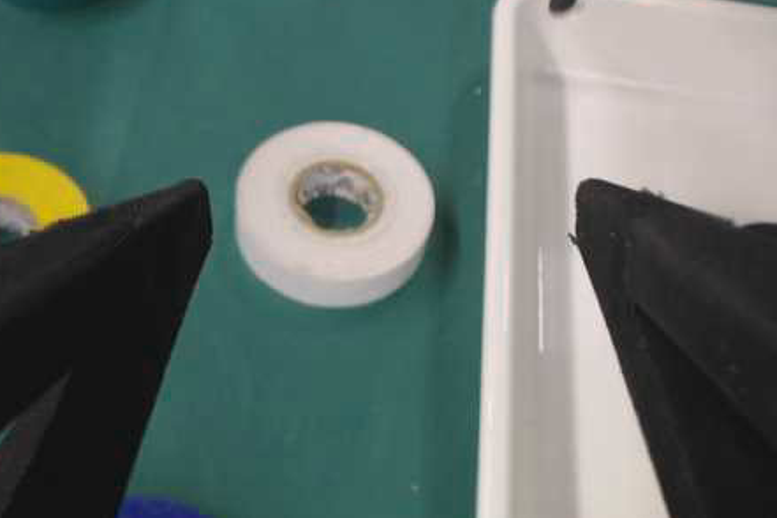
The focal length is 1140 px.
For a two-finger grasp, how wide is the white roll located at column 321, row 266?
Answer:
Approximately 75 mm.
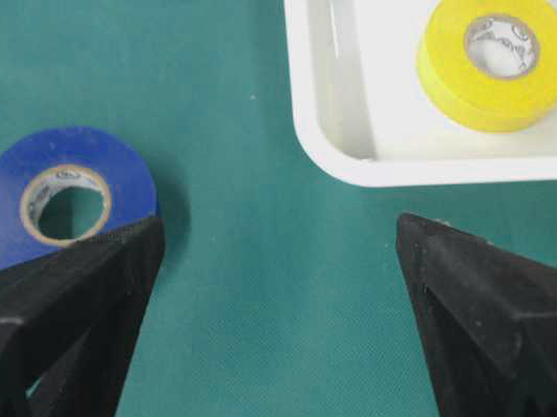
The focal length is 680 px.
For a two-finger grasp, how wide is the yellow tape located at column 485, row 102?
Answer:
Approximately 73 mm.
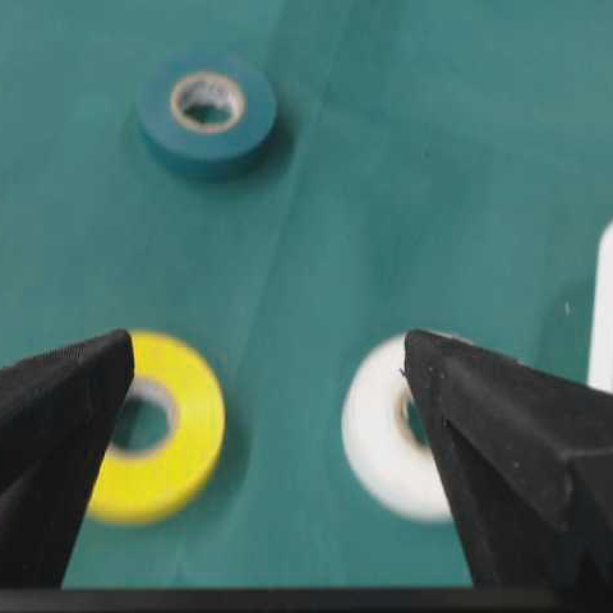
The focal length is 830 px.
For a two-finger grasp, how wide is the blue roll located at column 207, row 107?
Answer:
Approximately 69 mm.
